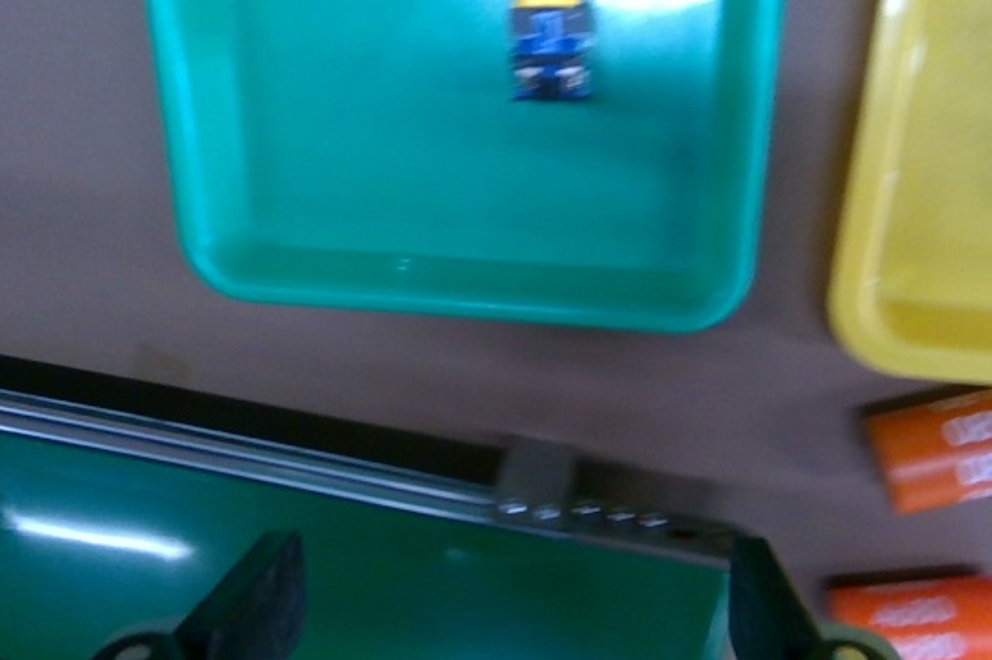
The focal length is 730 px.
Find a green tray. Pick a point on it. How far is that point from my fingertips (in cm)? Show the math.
Where the fingertips would meet: pixel (523, 555), depth ~ 16.4 cm
Green tray: pixel (360, 164), depth ~ 33.0 cm
Forward = object depth - fingertip depth = 33.0 - 16.4 = 16.6 cm
Right of the fingertips ~ -8.5 cm
Down from the fingertips ~ -11.7 cm
Straight-line distance = sqrt(forward**2 + right**2 + down**2) = sqrt(16.6**2 + (-8.5)**2 + (-11.7)**2) = 22.0 cm
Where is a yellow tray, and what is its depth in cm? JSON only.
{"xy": [970, 273], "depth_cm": 31.7}
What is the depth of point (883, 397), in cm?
34.2
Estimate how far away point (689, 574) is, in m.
0.305
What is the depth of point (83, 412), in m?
0.333
